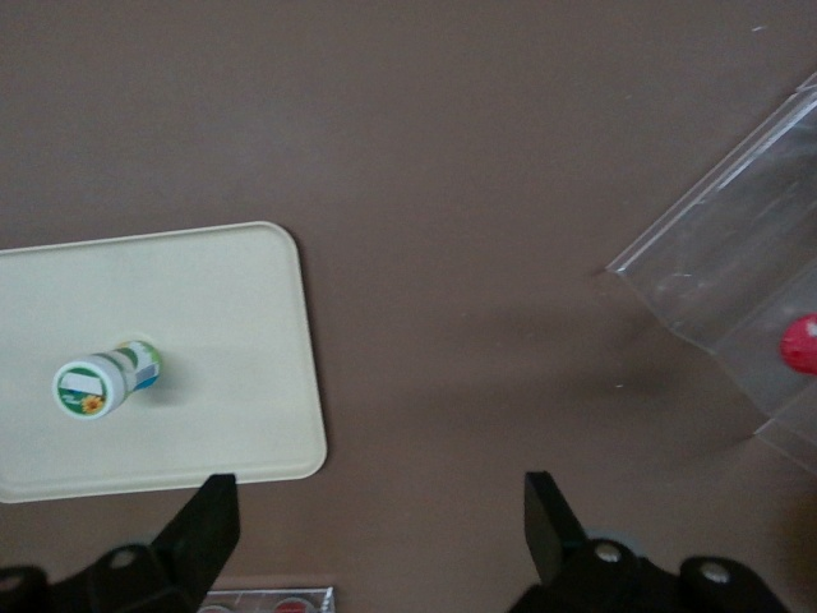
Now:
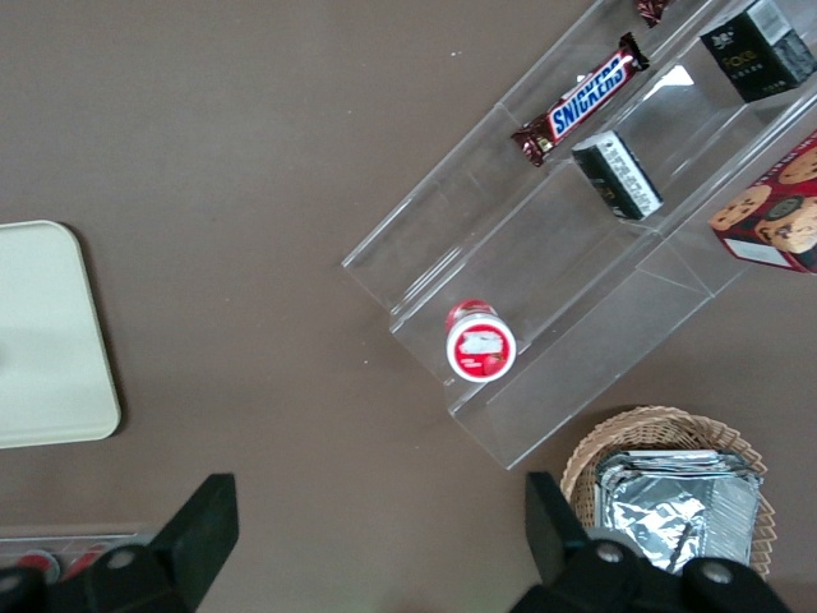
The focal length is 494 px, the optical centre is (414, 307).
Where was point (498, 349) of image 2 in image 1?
out of view
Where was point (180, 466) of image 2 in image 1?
[389, 508]
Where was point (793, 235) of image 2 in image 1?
out of view
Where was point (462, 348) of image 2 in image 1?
out of view
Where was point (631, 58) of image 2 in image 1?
out of view
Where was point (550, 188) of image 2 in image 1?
out of view
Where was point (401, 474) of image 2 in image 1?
[648, 515]
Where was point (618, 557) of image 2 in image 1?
on the gripper
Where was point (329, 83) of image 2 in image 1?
[606, 65]
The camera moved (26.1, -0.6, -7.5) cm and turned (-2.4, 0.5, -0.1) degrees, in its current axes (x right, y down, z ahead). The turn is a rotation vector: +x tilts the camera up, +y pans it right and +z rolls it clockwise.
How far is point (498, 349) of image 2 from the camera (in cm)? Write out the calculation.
Match in image 1: out of view, so can't triangulate
Depth by eye ≈ 39.6 cm
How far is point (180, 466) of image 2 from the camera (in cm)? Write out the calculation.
Match in image 1: (389, 508)
Lens distortion: small
Corrected for the turn = (389, 508) rotated by (2.4, -0.5, 0.1) degrees = (385, 484)
Shift in x = 385 - 180 = 205 px
Pixels from centre = 385 - 414 = -29 px
Depth = (focal length · move right - pixels from centre · move ahead) / shift = (494 · 26.1 - (-29) · (-7.5)) / 205 = (12893.4 - 217.5) / 205 = 12675.9 / 205 = 61.8 cm
